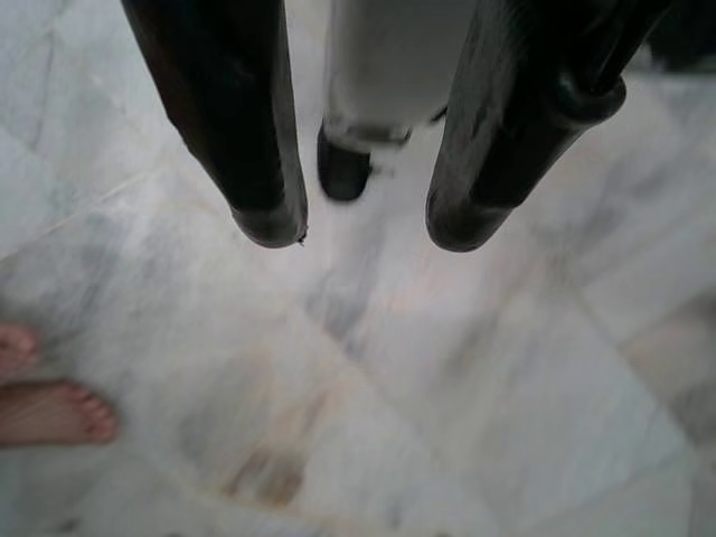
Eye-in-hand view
which one closer to camera, point (168,430) or point (511,160)?
point (511,160)
distance from camera to point (206,470) (millimeters)? A rough figure will do.
649 mm
i need the depth for point (115,366)
In millimeters, please. A rough figure will do.
622 mm
